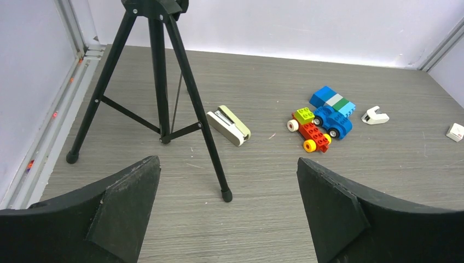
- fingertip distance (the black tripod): 20cm.
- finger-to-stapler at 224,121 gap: 37cm.
